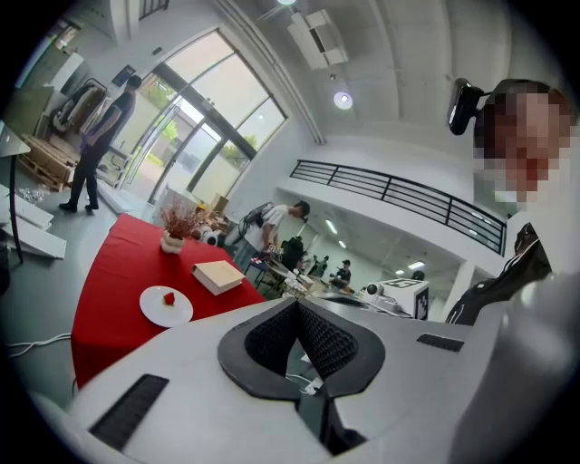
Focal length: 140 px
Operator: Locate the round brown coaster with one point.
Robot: I'd need a view that shows the round brown coaster, and this one doesn't.
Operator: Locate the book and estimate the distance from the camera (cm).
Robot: (217,277), 52 cm
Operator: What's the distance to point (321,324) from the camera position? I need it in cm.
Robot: about 7 cm
